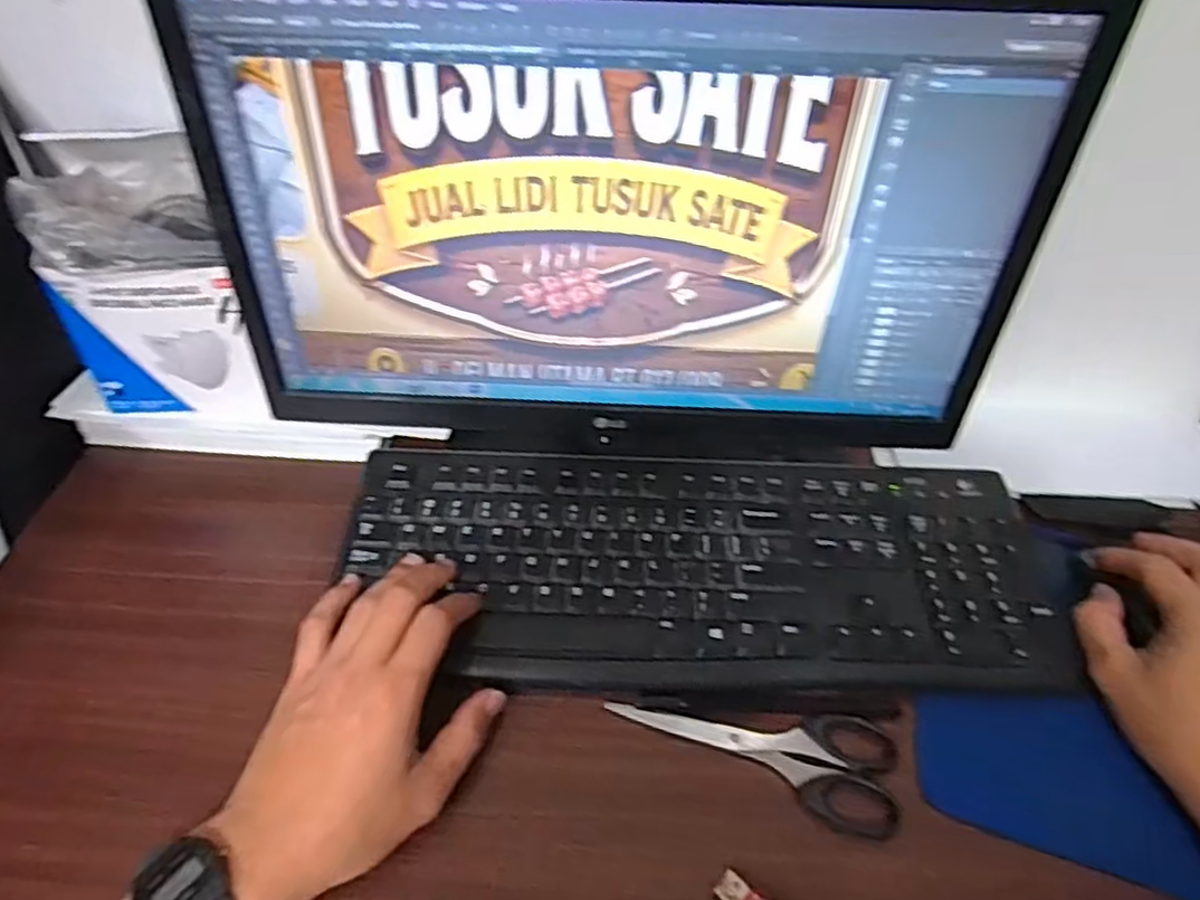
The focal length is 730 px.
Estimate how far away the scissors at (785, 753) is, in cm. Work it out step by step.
Edges: (615, 702), (880, 841)
Actual size across the view ~ 16.0 cm
Apparent size = sqrt((880 - 615)**2 + (841 - 702)**2) = 299 px
Distance from the camera = focal length * actual size / apparent size = 730 * 16.0 / 299 = 39.1 cm
